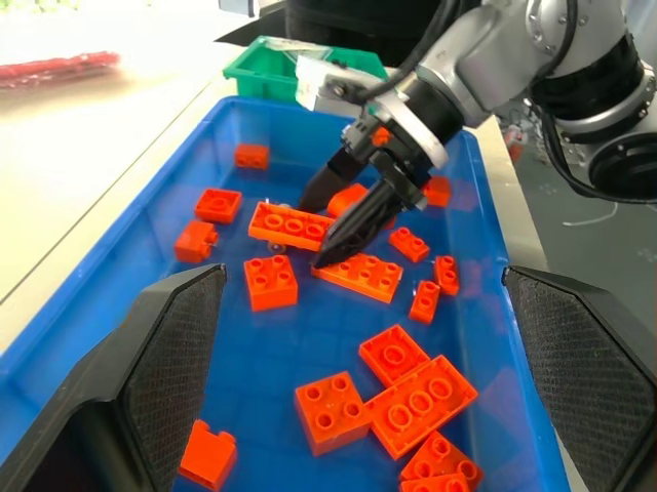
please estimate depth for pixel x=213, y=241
around 29.7 cm

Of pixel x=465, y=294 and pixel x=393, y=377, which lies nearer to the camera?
pixel x=393, y=377

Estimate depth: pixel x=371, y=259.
around 28.8 cm

